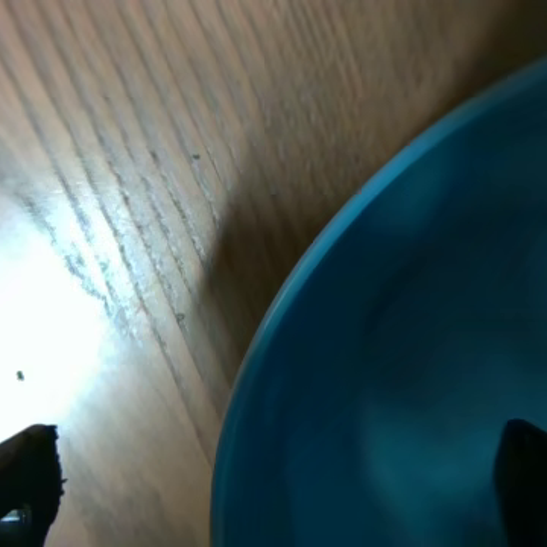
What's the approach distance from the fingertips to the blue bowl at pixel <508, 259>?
The blue bowl at pixel <508, 259>: 5.6 centimeters.
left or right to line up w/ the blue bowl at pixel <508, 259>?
Confirmed: right.
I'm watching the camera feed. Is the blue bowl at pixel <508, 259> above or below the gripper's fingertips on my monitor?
The blue bowl at pixel <508, 259> appears above the gripper's fingertips in the camera image.
